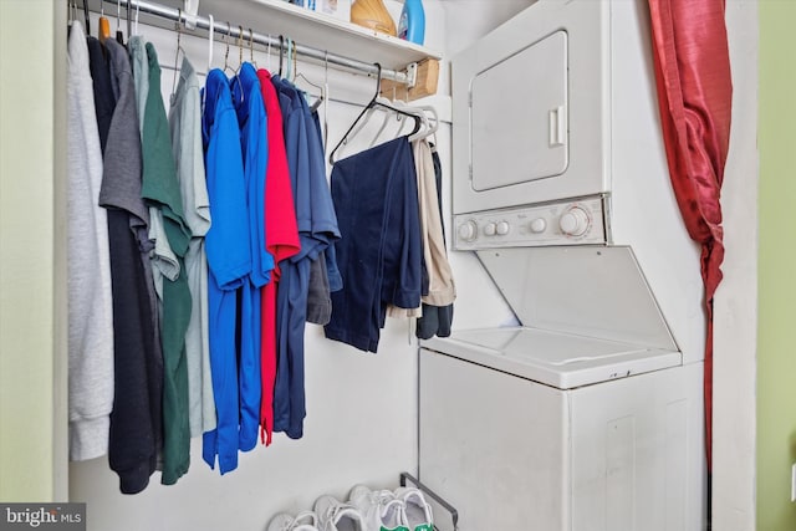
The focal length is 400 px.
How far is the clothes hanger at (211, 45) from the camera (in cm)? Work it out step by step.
Opposite edges: (211, 15), (211, 69)
True span ≈ 15.8 cm
Apparent span = 69 - 15 = 54 px
Distance from the camera = focal length · true span / apparent span = 400 · 15.8 / 54 = 117.0 cm
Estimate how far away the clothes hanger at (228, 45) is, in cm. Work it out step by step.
Opposite edges: (229, 23), (229, 72)
True span ≈ 14.9 cm
Apparent span = 72 - 23 = 49 px
Distance from the camera = focal length · true span / apparent span = 400 · 14.9 / 49 = 121.6 cm
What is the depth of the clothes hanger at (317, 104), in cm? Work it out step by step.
Opposite edges: (324, 53), (324, 150)
True span ≈ 38.8 cm
Apparent span = 150 - 53 = 97 px
Distance from the camera = focal length · true span / apparent span = 400 · 38.8 / 97 = 160.0 cm
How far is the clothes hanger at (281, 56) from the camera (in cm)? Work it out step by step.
Opposite edges: (282, 35), (281, 76)
True span ≈ 12.9 cm
Apparent span = √((282 - 281)² + (76 - 35)²) = 41 px
Distance from the camera = focal length · true span / apparent span = 400 · 12.9 / 41 = 125.9 cm
